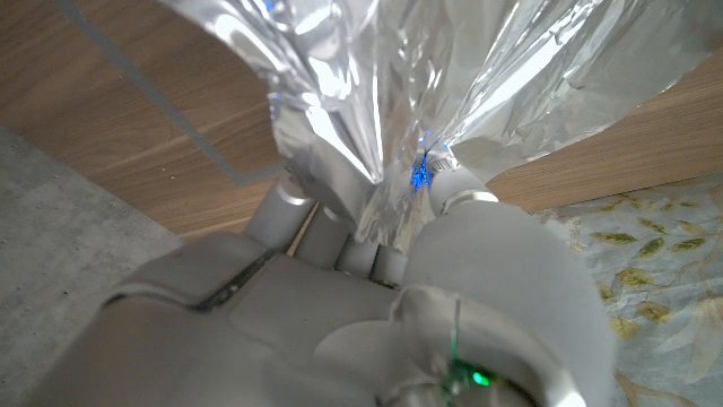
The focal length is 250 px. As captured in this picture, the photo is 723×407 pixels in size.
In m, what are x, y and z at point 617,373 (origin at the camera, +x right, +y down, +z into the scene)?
(0.304, 0.180, 0.304)

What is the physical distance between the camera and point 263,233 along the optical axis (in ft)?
0.29

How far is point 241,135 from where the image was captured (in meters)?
0.35

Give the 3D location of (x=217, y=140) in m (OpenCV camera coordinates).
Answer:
(-0.213, -0.094, 0.358)

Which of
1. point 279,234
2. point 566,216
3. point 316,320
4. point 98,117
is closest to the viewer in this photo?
point 316,320

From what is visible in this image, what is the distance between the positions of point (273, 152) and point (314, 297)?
1.135 feet

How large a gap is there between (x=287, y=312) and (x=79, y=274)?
1.723 feet

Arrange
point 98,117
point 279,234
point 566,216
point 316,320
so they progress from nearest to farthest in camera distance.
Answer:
point 316,320
point 279,234
point 98,117
point 566,216

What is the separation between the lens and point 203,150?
0.37 metres

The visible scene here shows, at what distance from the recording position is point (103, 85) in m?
0.30

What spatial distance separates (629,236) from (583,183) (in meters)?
0.10

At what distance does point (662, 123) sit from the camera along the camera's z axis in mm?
343

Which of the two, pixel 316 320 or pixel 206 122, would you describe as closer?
pixel 316 320

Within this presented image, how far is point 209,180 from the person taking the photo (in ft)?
1.36

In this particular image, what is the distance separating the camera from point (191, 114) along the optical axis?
32.8cm

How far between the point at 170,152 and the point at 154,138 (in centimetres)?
2.4

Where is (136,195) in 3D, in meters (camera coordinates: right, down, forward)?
(-0.404, -0.028, 0.439)

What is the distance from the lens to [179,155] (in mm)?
376

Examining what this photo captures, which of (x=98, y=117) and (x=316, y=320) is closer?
(x=316, y=320)

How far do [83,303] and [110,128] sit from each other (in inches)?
9.71

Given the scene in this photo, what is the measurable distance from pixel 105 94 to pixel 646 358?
0.71m

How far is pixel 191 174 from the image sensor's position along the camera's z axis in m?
0.41
